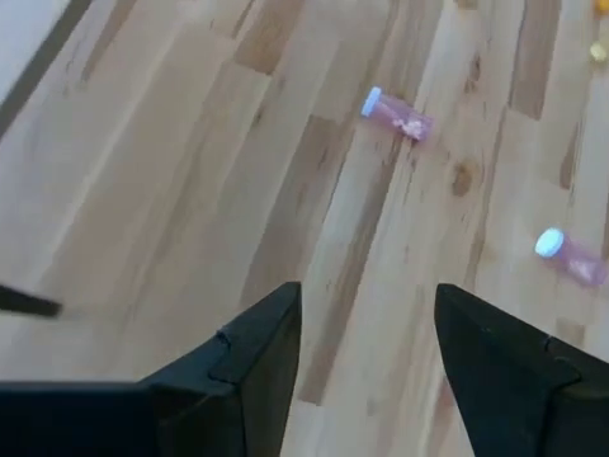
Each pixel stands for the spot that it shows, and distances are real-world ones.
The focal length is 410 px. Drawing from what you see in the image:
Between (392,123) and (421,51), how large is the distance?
9.2cm

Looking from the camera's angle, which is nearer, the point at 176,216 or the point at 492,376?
the point at 492,376

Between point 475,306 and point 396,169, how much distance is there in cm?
29.4

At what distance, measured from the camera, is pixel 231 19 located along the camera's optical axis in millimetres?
385

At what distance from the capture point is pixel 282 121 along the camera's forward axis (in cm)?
36.6

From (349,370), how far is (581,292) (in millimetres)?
233

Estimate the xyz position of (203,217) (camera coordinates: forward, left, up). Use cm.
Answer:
(33.6, 8.0, 0.9)

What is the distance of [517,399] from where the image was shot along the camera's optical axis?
0.215 ft

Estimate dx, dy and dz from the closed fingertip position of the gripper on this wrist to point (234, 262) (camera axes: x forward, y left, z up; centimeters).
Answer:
(22.3, 7.4, -0.7)

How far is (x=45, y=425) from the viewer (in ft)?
0.119

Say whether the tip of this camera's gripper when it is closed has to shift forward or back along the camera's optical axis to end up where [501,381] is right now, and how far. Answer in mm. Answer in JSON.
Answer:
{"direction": "back", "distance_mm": 38}

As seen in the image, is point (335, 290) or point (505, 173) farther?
point (505, 173)

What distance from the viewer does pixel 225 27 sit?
383 millimetres

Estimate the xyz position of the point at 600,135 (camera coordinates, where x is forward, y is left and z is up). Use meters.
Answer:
(0.410, -0.315, 0.100)

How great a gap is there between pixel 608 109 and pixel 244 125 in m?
0.390

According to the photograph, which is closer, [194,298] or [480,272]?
[194,298]

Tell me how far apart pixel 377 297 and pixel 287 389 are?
10.15 inches

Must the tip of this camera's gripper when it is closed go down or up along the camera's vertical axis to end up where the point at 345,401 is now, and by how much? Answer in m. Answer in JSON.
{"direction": "down", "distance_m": 0.114}

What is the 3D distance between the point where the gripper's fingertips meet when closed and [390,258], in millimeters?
245

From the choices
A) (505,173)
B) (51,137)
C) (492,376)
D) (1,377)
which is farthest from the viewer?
(505,173)

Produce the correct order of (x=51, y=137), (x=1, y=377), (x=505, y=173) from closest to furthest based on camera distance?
(x=1, y=377) → (x=51, y=137) → (x=505, y=173)

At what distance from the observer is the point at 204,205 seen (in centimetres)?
33.9

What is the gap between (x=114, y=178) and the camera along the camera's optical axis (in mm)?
335

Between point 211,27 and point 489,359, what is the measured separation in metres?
0.388

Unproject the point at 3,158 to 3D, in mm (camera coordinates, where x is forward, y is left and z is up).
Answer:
(327, 226, 53)

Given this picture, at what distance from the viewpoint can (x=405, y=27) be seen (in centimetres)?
41.1

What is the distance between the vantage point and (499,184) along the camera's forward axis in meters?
0.378
